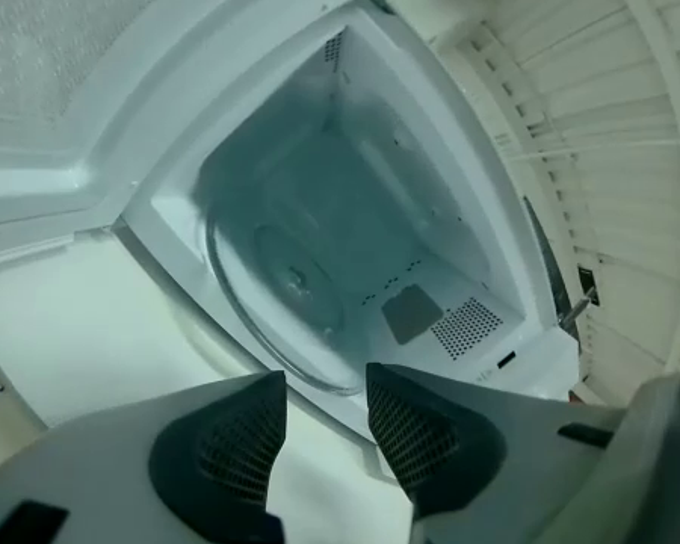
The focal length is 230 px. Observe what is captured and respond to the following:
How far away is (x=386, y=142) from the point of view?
0.860ft

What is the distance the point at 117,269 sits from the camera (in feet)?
0.405

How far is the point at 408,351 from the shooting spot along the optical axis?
0.881 feet

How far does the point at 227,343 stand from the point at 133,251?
10.9cm

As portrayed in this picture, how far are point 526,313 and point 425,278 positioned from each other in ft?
0.596

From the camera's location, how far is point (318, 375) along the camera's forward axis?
0.632 ft

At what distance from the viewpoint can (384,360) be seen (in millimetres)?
281

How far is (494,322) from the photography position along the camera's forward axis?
0.213 m

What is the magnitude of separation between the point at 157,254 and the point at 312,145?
299 mm

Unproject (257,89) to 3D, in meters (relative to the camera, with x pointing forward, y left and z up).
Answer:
(0.114, 0.051, 0.115)

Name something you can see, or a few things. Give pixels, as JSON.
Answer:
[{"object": "glass turntable plate", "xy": [283, 275]}]

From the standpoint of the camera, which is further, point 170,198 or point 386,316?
point 386,316

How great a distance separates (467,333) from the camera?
0.229m

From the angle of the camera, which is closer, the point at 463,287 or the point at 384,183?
the point at 463,287

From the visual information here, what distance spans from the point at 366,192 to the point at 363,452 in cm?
38.2

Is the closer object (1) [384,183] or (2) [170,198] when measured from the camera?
(2) [170,198]

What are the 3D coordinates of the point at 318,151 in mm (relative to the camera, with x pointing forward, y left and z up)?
(349, 35, 200)

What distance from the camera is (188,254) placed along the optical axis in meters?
0.140
